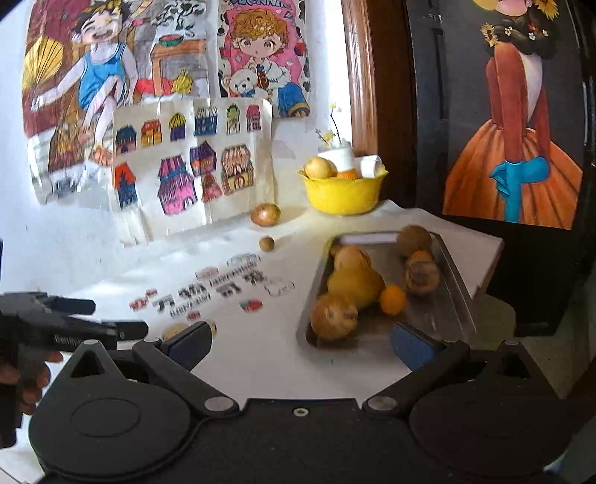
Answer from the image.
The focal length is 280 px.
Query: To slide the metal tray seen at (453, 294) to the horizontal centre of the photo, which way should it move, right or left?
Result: left
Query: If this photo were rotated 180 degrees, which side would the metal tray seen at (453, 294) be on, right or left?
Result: left
